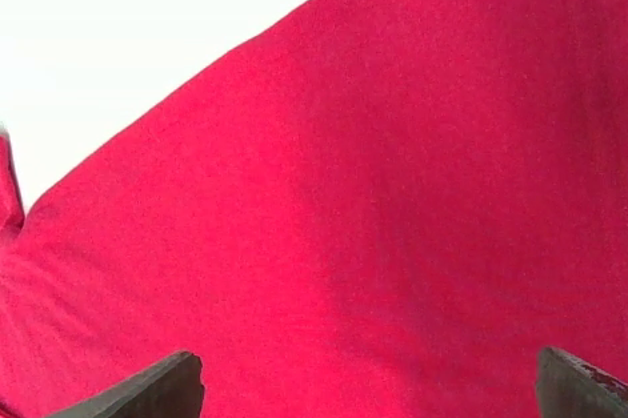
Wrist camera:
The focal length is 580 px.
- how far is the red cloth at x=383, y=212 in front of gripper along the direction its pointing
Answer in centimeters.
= 8.5
